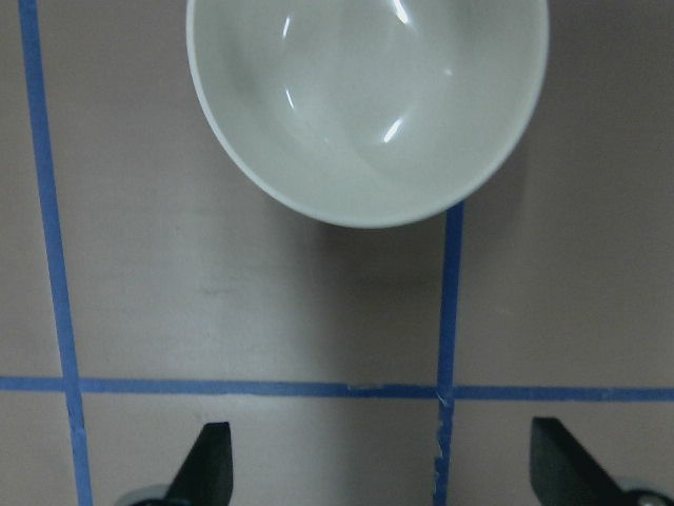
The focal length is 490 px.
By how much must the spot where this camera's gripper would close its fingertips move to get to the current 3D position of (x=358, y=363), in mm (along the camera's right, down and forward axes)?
(0, 11, 151)

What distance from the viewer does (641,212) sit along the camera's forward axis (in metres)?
0.29

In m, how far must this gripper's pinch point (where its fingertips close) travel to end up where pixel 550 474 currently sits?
0.05

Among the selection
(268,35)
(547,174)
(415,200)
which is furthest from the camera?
(547,174)

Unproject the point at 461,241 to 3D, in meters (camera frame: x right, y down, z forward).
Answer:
(0.073, -0.008, 0.294)

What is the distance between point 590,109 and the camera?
277mm

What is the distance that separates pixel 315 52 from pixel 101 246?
169 millimetres

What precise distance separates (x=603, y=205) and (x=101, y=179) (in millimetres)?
296

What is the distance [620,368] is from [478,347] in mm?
94

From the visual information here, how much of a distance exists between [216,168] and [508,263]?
183 mm

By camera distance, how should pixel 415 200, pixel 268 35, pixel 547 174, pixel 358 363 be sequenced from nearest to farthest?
1. pixel 415 200
2. pixel 268 35
3. pixel 547 174
4. pixel 358 363

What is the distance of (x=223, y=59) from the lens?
0.23 m

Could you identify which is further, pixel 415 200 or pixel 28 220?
pixel 28 220

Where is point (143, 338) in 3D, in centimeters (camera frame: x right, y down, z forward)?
(-12.3, 5.3, 30.7)

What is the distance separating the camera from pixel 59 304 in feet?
0.99

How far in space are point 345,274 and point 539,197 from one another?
0.12 m

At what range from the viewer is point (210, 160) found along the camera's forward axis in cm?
28.3

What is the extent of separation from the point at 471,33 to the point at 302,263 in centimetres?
15.4

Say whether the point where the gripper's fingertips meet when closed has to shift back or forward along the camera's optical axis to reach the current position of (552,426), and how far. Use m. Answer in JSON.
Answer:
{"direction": "back", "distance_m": 0.024}

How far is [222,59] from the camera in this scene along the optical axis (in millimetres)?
228

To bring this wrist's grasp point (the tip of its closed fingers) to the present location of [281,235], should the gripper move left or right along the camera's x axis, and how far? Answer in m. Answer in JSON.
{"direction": "left", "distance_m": 0.047}

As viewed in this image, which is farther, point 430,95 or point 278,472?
point 278,472

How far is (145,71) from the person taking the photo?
0.27 meters

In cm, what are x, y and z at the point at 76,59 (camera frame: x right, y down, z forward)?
(-14.6, -10.8, 26.9)

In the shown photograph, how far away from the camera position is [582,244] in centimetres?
29.5

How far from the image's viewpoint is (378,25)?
10.36 inches

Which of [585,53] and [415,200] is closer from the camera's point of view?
[415,200]
